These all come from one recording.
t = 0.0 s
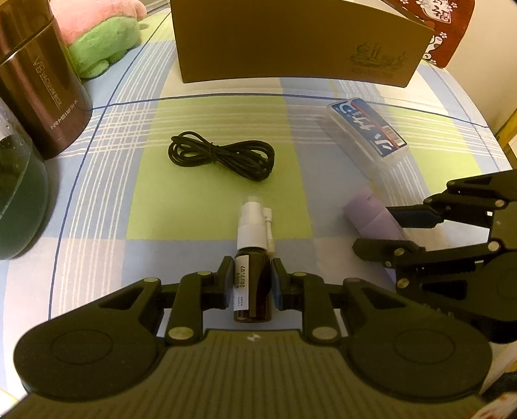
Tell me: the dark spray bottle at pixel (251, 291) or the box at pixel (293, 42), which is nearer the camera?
The dark spray bottle
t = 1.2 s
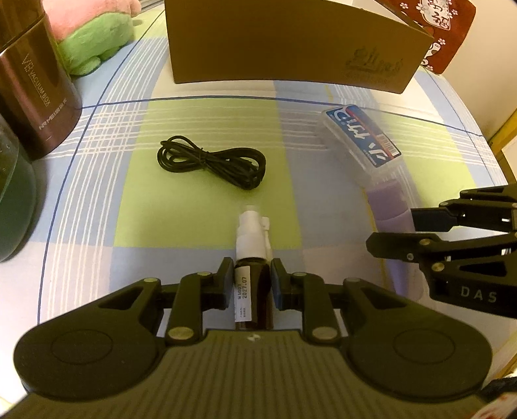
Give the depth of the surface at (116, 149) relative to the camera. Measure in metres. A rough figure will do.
Around 0.21m
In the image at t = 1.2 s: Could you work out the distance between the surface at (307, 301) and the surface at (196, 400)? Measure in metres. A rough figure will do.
Around 0.05m
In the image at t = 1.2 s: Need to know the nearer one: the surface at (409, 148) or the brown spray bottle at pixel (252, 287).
The brown spray bottle at pixel (252, 287)
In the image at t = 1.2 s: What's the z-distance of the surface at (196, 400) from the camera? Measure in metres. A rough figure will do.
Around 0.04m
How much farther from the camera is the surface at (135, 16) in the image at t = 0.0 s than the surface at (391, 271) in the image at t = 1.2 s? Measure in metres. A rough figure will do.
0.10m
